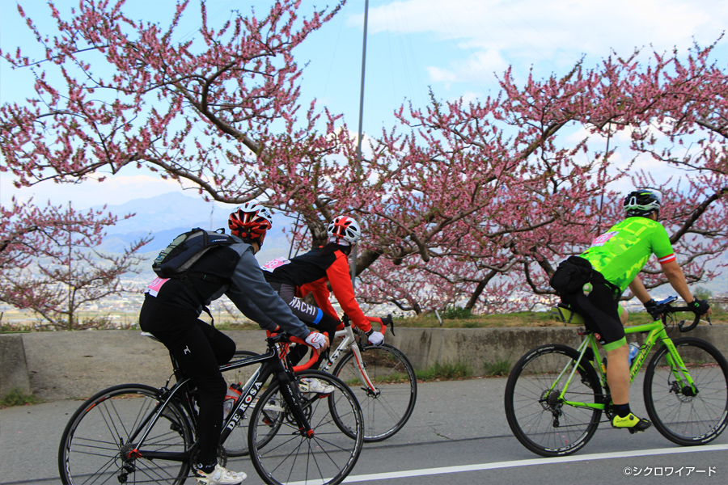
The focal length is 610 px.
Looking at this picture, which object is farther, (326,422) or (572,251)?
(572,251)

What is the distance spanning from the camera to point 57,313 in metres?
12.4

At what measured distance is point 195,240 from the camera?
12.2 feet

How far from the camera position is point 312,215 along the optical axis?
983cm

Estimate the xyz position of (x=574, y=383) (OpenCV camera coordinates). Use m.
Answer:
(1.62, 1.09, 4.68)

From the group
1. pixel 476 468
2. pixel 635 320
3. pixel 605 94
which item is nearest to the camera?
pixel 476 468

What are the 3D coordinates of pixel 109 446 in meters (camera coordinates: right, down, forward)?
(-1.55, 1.24, 3.70)

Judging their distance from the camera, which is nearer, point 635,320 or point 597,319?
point 597,319

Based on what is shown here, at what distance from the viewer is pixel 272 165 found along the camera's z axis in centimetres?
898

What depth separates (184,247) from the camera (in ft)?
12.0

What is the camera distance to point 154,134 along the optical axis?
916 cm

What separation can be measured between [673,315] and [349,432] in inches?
116

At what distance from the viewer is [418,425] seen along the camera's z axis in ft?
18.6

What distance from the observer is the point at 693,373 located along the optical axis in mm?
5004

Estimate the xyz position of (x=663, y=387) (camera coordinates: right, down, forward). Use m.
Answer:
(2.41, 1.17, 4.88)

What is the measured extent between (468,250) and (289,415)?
9.09 m

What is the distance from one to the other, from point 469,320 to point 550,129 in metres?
5.16

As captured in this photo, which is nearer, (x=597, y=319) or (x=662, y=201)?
(x=597, y=319)

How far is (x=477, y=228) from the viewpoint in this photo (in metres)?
11.0

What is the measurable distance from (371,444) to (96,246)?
9688 millimetres

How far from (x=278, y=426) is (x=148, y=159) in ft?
20.1

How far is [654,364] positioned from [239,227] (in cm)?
340

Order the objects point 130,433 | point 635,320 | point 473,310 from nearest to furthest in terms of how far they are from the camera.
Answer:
point 130,433 < point 635,320 < point 473,310
